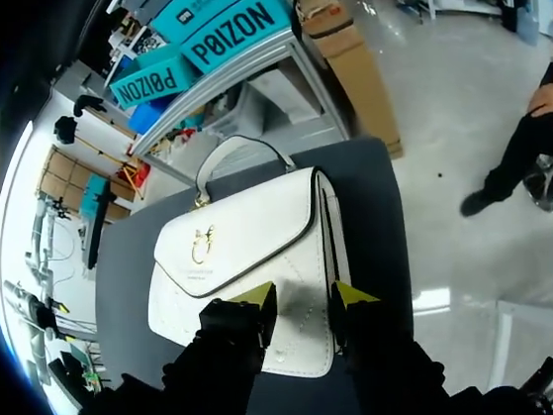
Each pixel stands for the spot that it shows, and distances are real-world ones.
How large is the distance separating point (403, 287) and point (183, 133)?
256.9cm

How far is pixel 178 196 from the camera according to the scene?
0.334m

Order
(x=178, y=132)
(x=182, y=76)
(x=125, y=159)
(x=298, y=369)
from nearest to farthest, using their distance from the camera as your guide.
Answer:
1. (x=298, y=369)
2. (x=182, y=76)
3. (x=178, y=132)
4. (x=125, y=159)

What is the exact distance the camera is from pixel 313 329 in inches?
4.12

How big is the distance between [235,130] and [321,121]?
0.497m

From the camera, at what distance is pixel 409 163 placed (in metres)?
0.838

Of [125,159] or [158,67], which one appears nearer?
[158,67]

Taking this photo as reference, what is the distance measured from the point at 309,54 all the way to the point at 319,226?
2.008 ft

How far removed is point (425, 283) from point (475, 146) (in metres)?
0.721

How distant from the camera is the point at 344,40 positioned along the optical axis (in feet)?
1.284

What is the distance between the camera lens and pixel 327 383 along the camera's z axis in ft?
0.394

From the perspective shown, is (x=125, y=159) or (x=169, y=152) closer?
(x=169, y=152)

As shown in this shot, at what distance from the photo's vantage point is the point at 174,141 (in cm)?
228.0

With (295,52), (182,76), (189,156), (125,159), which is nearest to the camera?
(295,52)

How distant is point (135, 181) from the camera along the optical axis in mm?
2882

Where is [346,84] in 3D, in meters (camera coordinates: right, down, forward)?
(0.204, -0.377, 0.534)

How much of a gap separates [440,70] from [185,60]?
1478 mm

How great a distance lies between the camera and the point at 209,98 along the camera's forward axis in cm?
65.3

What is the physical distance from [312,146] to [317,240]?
0.997 m

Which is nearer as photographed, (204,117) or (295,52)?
(295,52)

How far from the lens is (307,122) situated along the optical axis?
44.12 inches

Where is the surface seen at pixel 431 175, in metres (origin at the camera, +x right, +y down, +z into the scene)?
(0.702, -0.145, 0.755)

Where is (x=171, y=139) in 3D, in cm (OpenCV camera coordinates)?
(-134.6, -84.0, 231.0)
